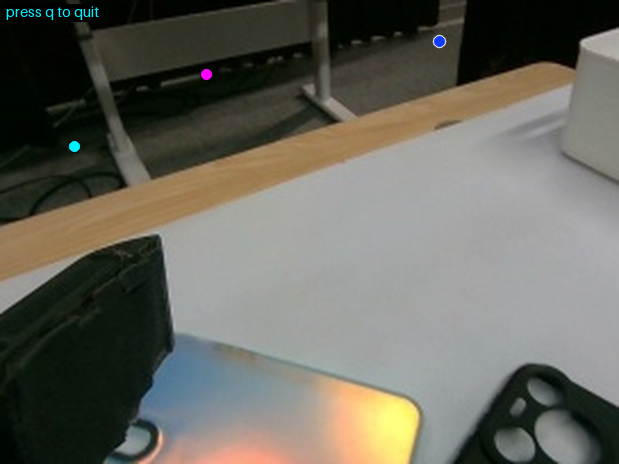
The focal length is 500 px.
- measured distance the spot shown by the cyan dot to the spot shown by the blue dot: 178 cm
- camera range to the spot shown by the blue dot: 251 cm
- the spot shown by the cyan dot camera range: 180 cm
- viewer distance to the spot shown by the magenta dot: 218 cm
